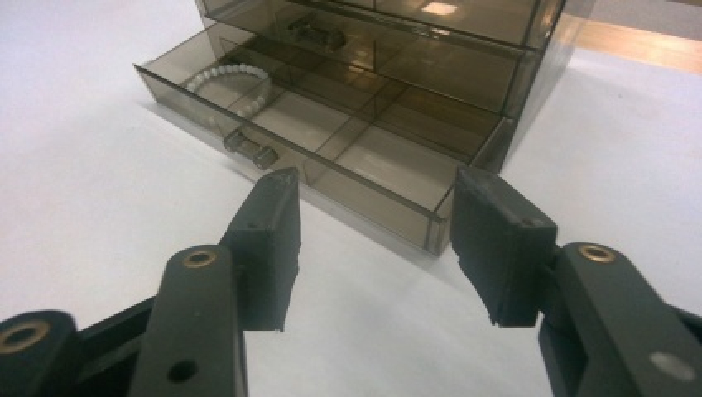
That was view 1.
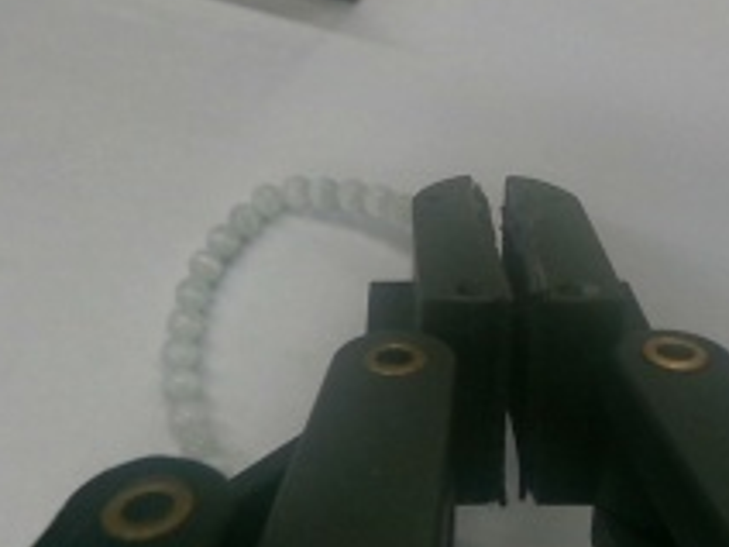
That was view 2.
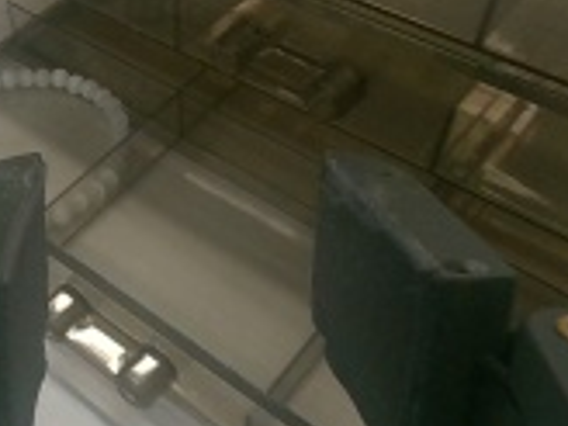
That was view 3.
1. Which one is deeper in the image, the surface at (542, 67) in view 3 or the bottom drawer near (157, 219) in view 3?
The bottom drawer near (157, 219) in view 3.
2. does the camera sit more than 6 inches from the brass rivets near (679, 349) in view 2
No.
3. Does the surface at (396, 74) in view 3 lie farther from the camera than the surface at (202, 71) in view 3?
No.
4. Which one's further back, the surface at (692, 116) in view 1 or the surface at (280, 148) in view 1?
The surface at (692, 116) in view 1.
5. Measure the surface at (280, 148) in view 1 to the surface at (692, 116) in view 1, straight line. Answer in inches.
9.8 inches.
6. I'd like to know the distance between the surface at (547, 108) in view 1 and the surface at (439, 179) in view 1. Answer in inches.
3.8 inches.
